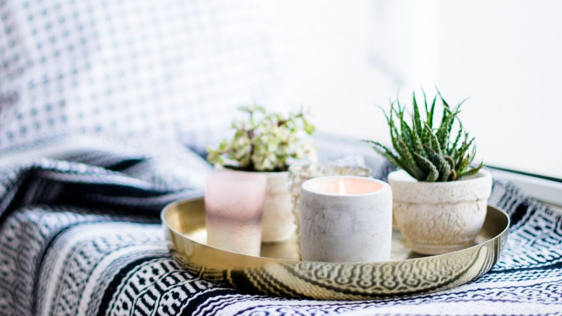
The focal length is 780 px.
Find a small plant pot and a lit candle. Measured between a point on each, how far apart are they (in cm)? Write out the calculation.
Small plant pot: at (440, 211), depth ≈ 71.1 cm
Lit candle: at (346, 219), depth ≈ 65.1 cm
Difference across the image ≈ 9.1 cm
Depth difference = 71.1 − 65.1 = 6.0 cm
Straight-line distance = √(difference across the image² + depth difference²) = √(9.1² + 6.0²) = 10.9 cm
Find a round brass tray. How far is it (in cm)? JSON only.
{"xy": [327, 274], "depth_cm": 64.4}
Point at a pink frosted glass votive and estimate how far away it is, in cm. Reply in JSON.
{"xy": [234, 211], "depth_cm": 74.4}
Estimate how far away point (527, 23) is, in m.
0.959
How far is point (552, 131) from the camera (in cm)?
94.7
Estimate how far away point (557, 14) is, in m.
0.919
